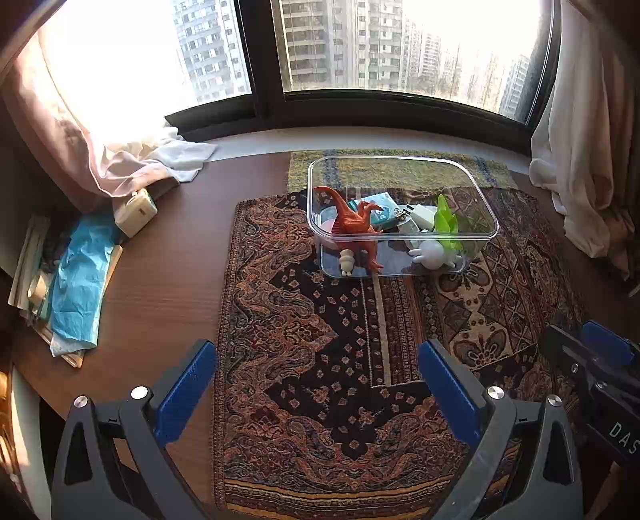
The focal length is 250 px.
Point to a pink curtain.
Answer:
[52, 140]

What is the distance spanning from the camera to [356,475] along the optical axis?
7.55 inches

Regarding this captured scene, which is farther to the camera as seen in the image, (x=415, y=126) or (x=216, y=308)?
(x=415, y=126)

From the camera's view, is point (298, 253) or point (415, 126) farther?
point (415, 126)

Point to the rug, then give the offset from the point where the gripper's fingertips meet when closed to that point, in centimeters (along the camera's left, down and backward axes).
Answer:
[320,360], offset (-0.4, 7.0, -13.6)

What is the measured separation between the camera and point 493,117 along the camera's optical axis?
1.674ft

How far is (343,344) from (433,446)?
0.568ft

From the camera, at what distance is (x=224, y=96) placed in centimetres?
48.3

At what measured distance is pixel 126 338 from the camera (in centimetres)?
25.8

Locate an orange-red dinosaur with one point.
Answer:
(354,228)

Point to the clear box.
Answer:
(484, 208)

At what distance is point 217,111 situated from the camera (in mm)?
509

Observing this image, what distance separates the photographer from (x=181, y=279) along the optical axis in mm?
318

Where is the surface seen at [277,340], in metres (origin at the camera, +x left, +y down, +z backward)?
(0.047, 0.085, -0.280)

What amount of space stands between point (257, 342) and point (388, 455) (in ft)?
0.673

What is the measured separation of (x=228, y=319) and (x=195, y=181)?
319 mm

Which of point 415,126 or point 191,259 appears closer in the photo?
point 191,259

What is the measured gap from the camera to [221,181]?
1.438 ft

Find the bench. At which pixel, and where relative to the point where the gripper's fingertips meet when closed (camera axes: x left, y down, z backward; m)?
(159, 288), offset (0.229, -0.006, -0.175)

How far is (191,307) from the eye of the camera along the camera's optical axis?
29.6 cm

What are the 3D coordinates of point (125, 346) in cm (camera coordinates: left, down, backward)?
(26.6, 10.8, -25.2)

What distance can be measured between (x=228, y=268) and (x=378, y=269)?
0.673 feet
